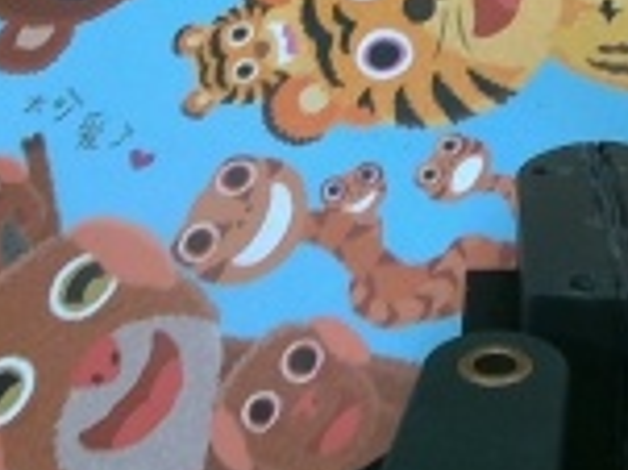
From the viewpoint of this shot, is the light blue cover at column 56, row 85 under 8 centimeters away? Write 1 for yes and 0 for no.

0

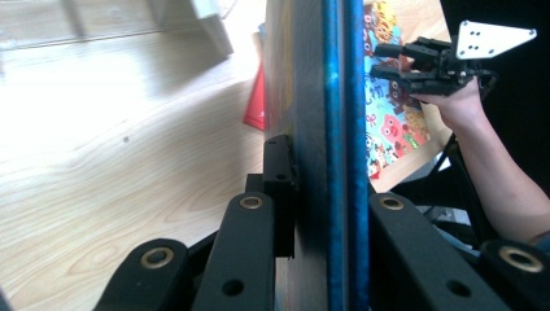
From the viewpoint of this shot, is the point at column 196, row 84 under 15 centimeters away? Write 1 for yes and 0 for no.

0

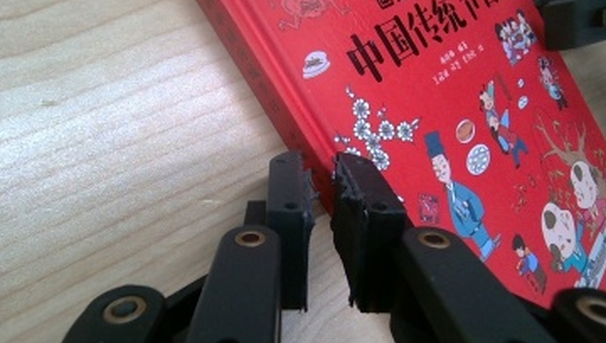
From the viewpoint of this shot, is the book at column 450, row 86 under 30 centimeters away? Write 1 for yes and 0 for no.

1

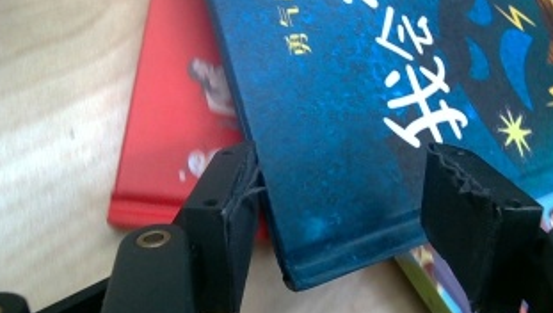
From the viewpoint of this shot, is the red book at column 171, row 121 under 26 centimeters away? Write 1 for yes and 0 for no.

1

